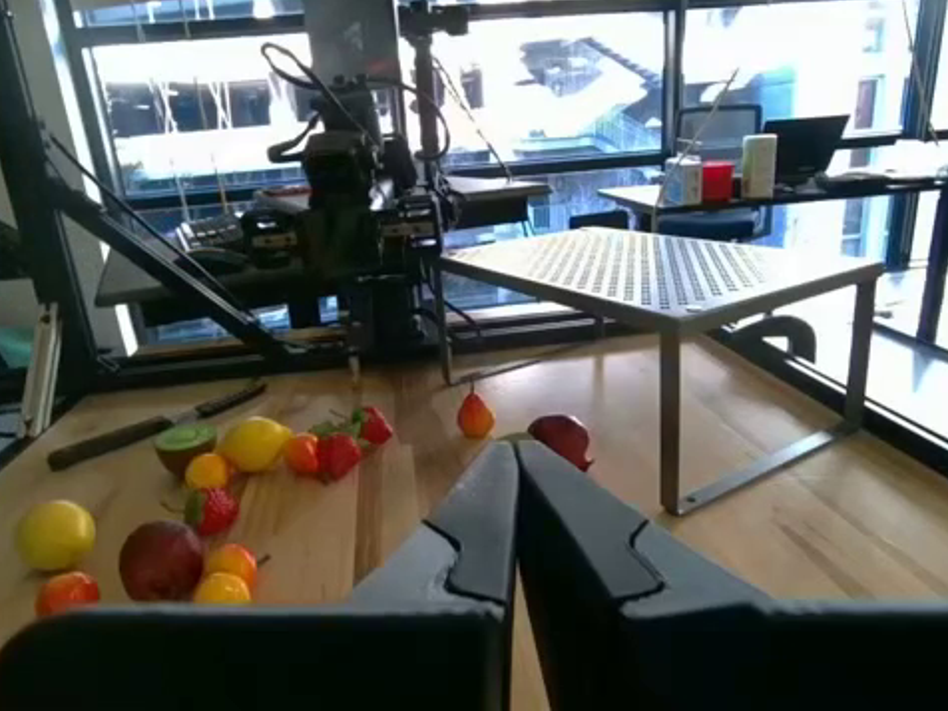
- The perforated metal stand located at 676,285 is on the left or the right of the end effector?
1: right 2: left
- 1
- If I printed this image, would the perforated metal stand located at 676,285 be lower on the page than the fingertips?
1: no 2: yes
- 1
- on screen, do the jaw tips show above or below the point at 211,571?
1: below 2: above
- 2
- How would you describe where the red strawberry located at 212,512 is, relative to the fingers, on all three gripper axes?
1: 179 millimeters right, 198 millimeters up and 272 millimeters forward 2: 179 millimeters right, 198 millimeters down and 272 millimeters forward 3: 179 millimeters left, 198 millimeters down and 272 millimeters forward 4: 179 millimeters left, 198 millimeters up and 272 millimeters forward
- 3
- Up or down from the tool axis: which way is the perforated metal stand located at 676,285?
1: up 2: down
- 2
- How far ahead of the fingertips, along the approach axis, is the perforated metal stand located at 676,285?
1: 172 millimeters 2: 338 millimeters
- 2
